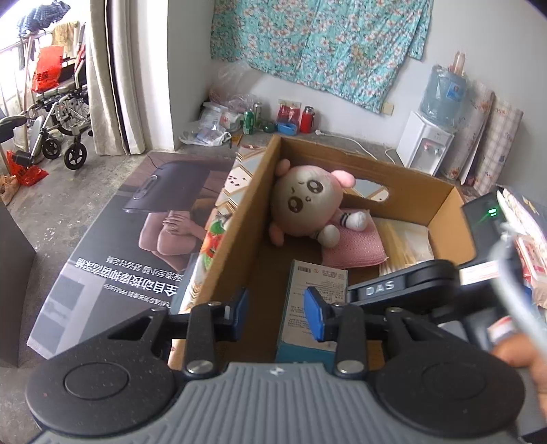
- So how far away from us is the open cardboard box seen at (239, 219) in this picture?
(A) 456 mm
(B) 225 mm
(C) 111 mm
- B
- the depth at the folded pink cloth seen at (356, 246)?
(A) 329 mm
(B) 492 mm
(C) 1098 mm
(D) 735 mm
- A
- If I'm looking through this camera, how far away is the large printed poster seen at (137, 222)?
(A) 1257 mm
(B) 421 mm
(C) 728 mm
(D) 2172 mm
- B
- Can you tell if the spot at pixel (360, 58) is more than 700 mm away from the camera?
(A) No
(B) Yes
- B
